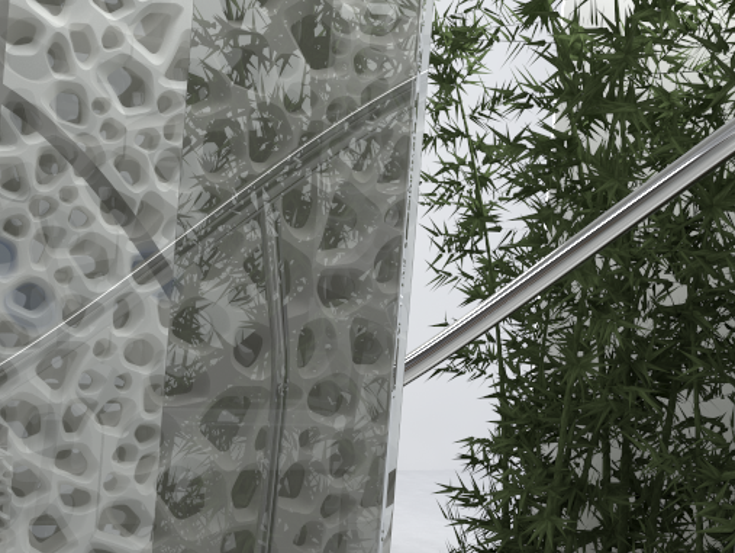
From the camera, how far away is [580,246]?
2619 mm

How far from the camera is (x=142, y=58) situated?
148cm

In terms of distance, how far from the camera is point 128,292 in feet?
4.86

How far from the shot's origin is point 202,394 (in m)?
1.53

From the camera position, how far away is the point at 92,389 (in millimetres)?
1465

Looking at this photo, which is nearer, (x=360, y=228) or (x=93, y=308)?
(x=93, y=308)

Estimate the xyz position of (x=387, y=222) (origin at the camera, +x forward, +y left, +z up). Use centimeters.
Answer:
(165, -3, 7)

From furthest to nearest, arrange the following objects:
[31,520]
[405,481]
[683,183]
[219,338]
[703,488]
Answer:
[405,481] → [703,488] → [683,183] → [219,338] → [31,520]

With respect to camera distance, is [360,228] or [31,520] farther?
[360,228]

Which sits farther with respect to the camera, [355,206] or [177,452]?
[355,206]

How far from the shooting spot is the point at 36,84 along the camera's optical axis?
1422mm

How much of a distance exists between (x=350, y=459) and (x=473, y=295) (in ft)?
14.2

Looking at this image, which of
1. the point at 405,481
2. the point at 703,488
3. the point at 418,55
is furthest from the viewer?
the point at 405,481

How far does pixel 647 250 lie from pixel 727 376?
498 millimetres

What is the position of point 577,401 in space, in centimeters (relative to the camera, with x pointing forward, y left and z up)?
(434, -72, -43)

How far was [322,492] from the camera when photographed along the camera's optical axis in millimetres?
1616

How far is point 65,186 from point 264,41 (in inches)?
11.7

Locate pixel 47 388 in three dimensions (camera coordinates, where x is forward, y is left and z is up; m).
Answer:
(1.44, 0.35, -0.12)

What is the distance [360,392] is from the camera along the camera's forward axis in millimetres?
1638

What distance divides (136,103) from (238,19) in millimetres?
163

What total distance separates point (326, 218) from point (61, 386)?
381 millimetres

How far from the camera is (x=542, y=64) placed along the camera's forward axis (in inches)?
410

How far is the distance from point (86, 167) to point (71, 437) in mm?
300
